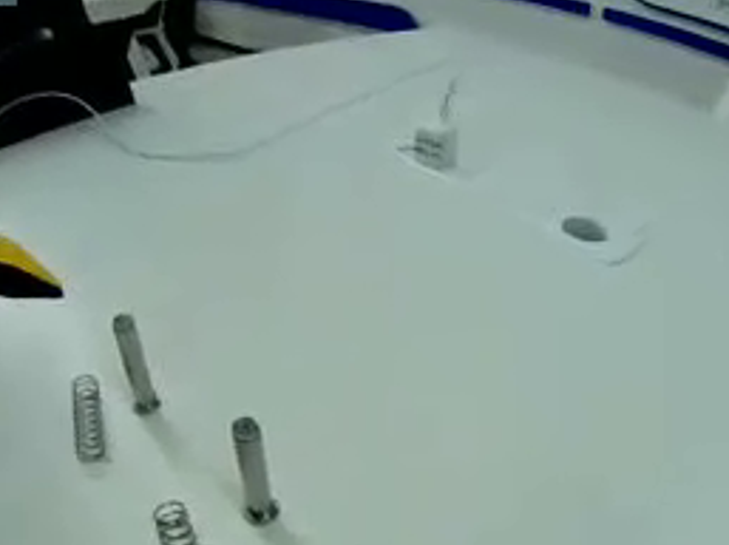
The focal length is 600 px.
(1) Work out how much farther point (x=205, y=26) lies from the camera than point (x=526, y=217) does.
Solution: 3.960 m
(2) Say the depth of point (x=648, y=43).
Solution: 1.979 m
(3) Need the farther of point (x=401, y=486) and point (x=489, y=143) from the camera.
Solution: point (x=489, y=143)
